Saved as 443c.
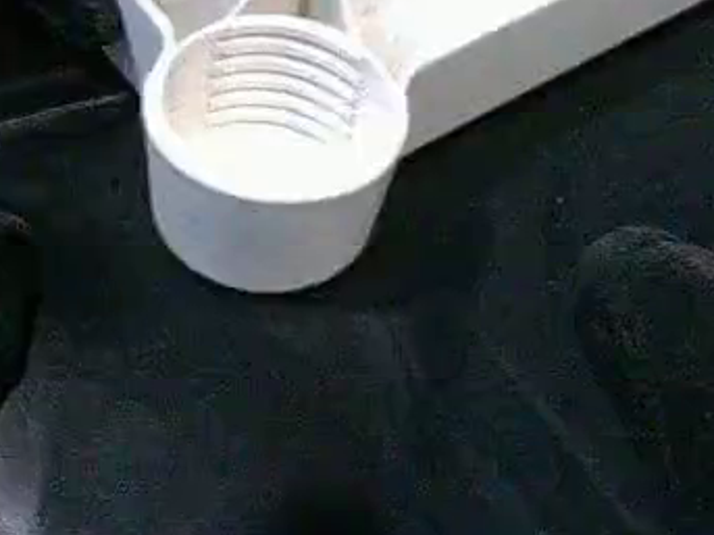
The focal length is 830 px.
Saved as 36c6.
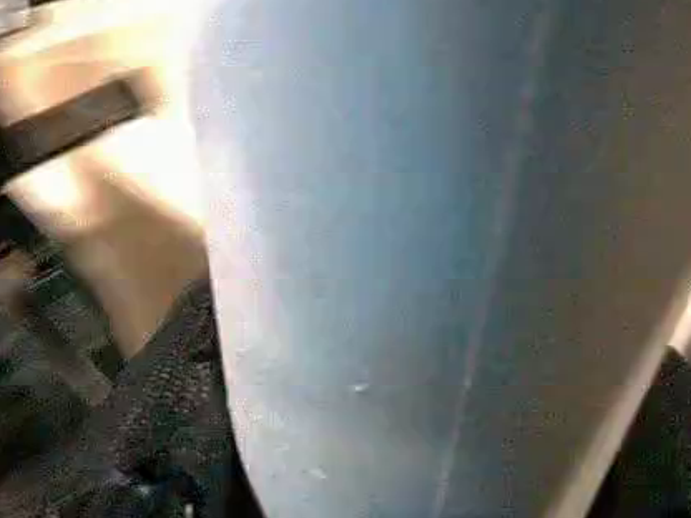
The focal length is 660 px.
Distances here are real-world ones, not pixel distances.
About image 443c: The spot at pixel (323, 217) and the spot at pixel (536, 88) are 11.8 cm apart.
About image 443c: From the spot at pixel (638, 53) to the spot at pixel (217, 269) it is 18.1 cm.
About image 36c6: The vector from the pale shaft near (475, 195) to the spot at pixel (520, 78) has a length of 0.8 cm.
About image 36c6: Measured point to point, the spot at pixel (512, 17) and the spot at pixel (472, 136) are 0.8 cm apart.
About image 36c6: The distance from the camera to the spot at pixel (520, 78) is 3.9 cm.
